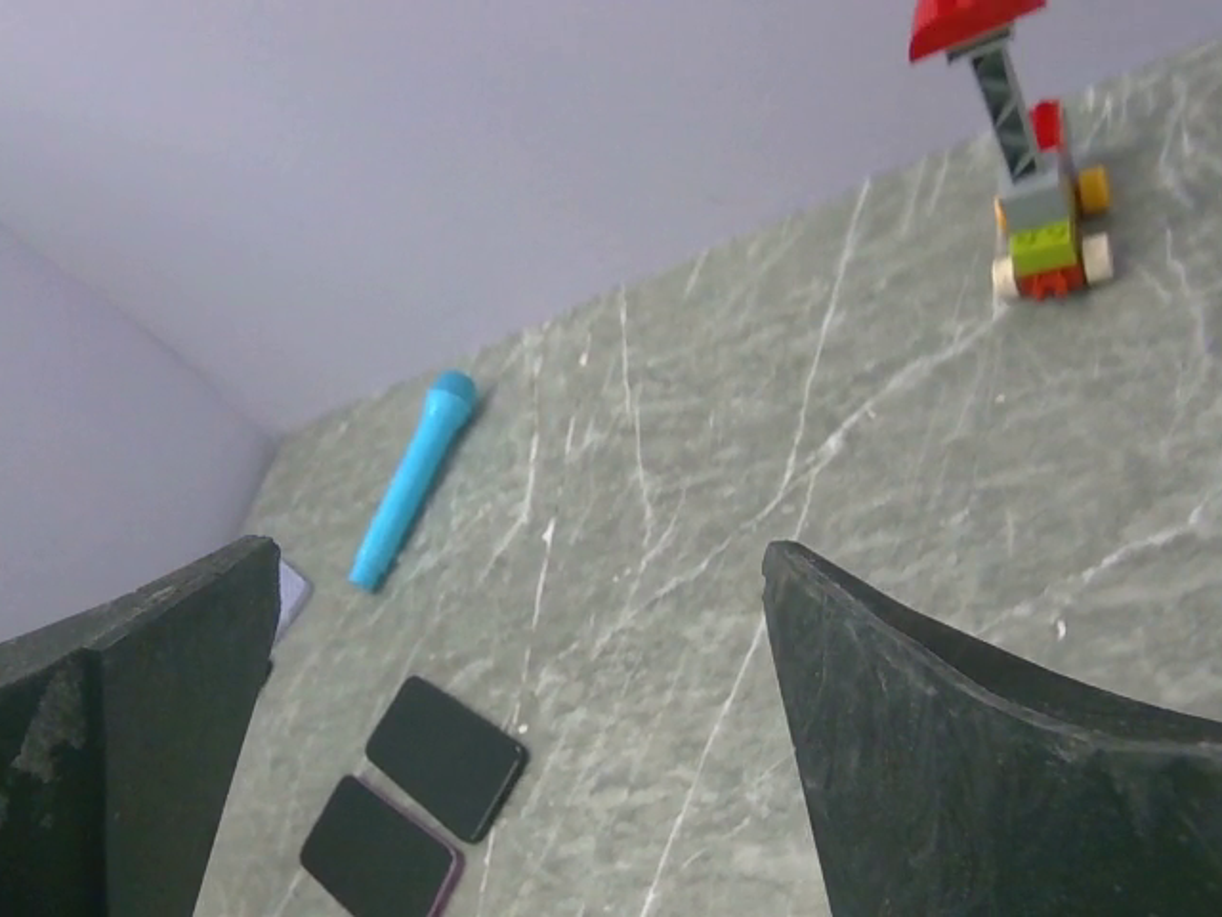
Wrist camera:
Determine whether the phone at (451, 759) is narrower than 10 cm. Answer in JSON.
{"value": true}
